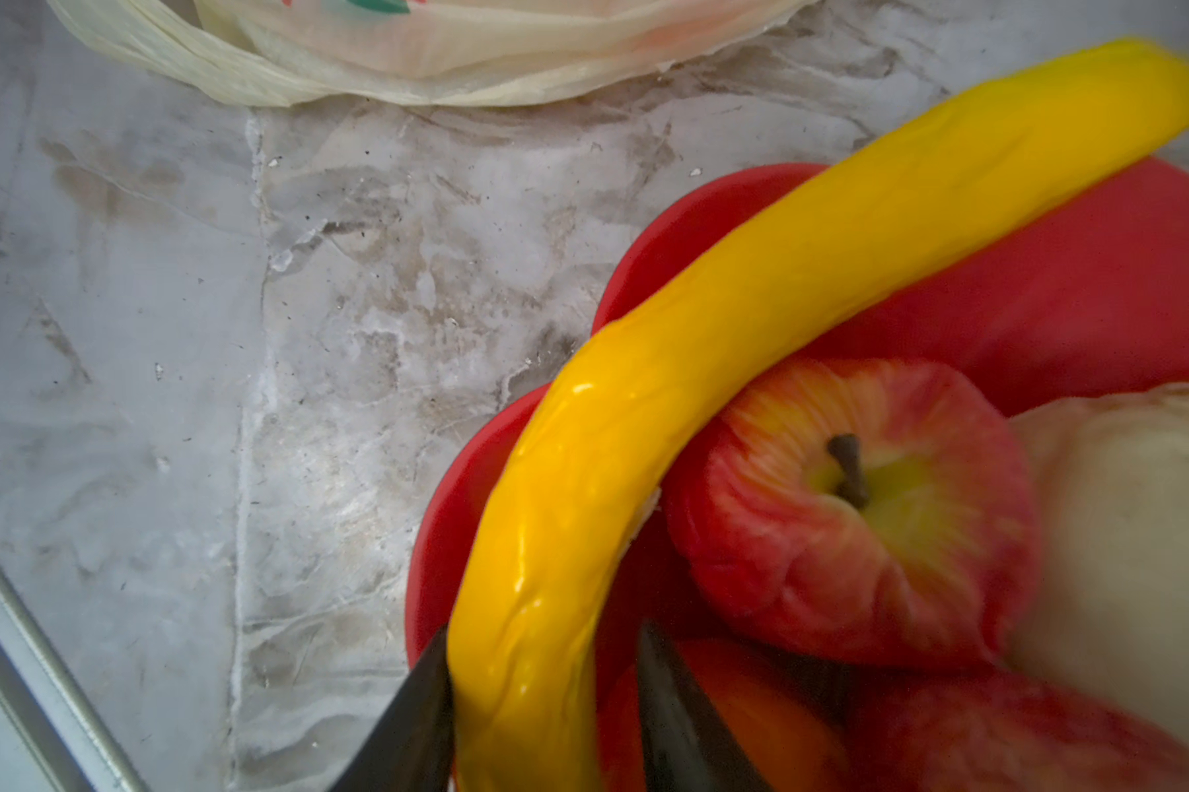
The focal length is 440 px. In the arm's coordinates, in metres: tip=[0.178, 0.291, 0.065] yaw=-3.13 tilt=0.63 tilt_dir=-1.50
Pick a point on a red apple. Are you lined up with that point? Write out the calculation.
Red apple: pixel (896, 573)
Going straight down, the gripper lands at: (558, 586)
Gap right in the image ~ 0.061 m
Gap up in the image ~ 0.018 m
Image right, in the arm's axes = (cos(yaw), sin(yaw)) = (cos(-3.13), sin(-3.13)) = (-1.000, -0.012)
Image up, in the arm's axes = (-sin(yaw), cos(yaw)) = (0.012, -1.000)
Move = gap right * image right + gap up * image up = 0.061 * (-1.000, -0.012) + 0.018 * (0.012, -1.000) = (-0.061, -0.019) m
Goal = tip + move = (0.178, 0.291) + (-0.061, -0.019) = (0.117, 0.272) m
Distance to move = sqrt((-0.061)**2 + (-0.019)**2) = 0.064 m
Lined up (within 0.02 m)? 0.064 >= 0.02, so no
